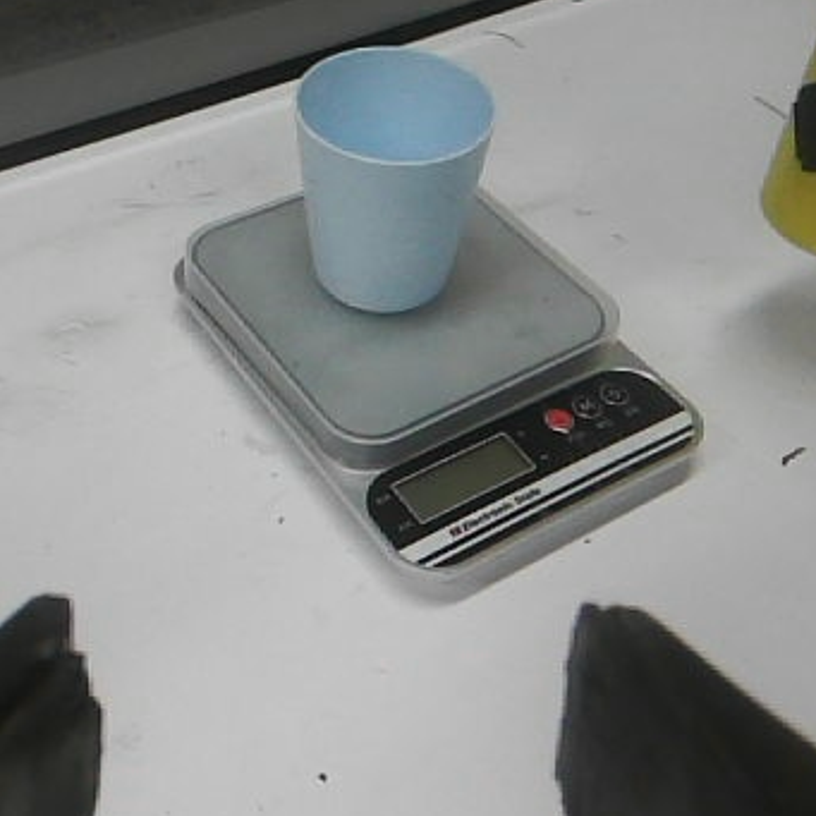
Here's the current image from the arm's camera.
Input: If the cup at column 393, row 120 were slid to the scale at column 482, row 424, which way would it move in the image, down or up?
Output: down
Input: Is the cup at column 393, row 120 less wide than 10 cm? Return a boolean.
Output: true
